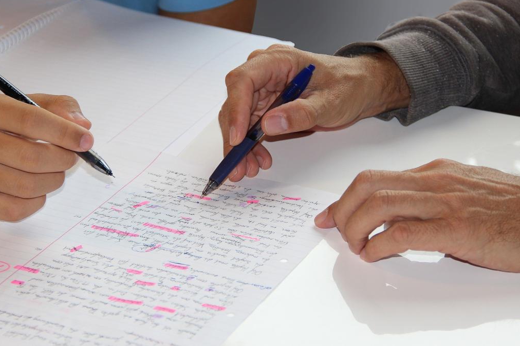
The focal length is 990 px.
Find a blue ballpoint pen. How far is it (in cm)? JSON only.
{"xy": [257, 131], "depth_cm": 77.1}
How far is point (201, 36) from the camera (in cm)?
97.9
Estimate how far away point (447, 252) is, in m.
0.668
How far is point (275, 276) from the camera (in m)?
0.660
